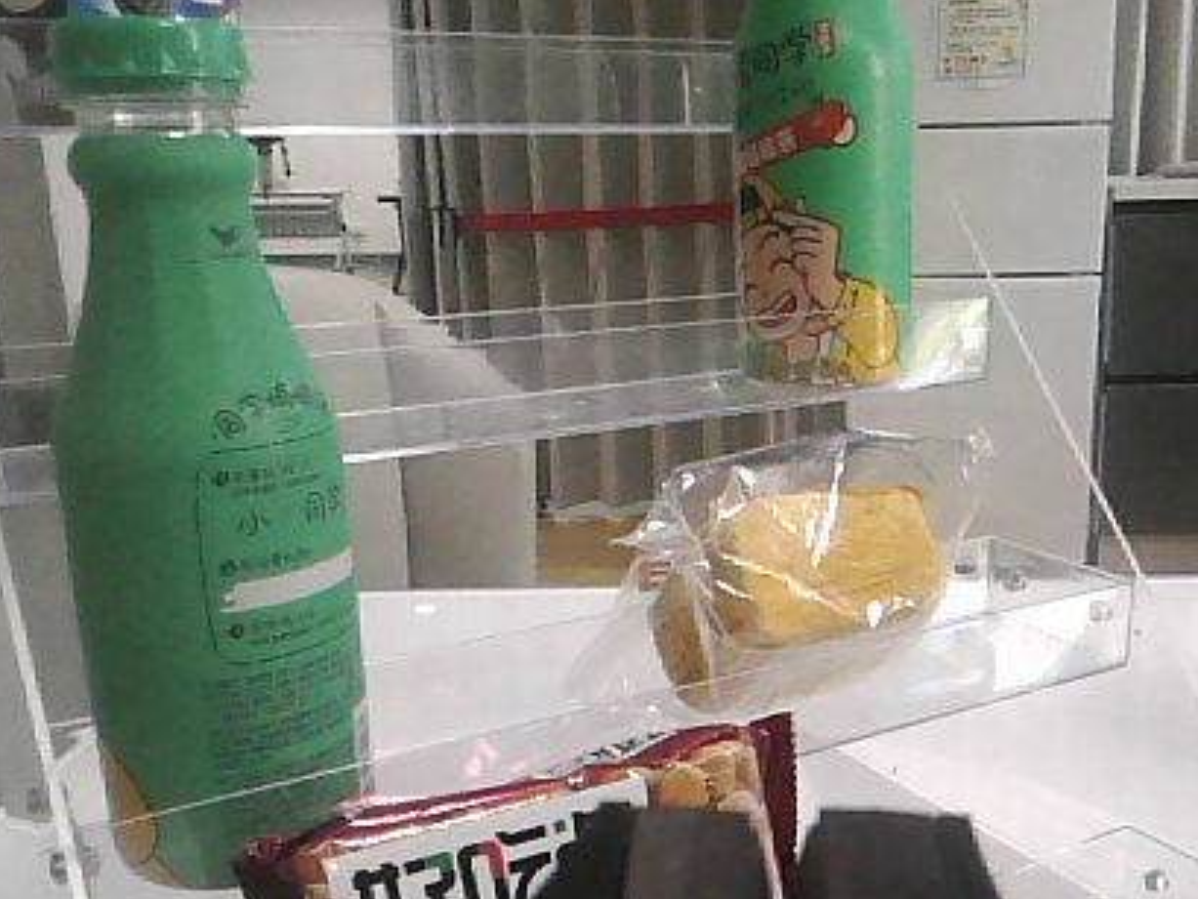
The length of the green bottle at (191, 423) is what (centimetres)? ~18.7 cm
